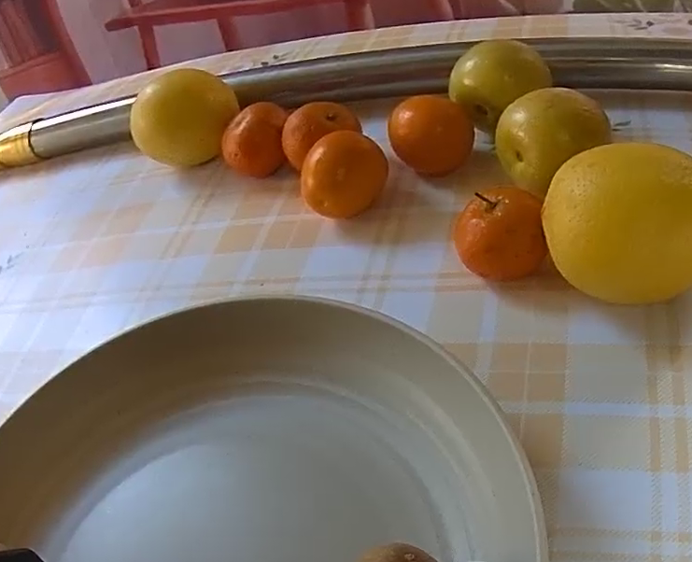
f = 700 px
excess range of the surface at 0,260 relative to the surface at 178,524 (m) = 0.176
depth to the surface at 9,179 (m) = 0.468
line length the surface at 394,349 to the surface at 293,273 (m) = 0.090
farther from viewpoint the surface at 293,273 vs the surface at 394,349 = surface at 293,273
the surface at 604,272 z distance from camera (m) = 0.208
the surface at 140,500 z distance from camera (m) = 0.214
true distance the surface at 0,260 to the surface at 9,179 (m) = 0.116
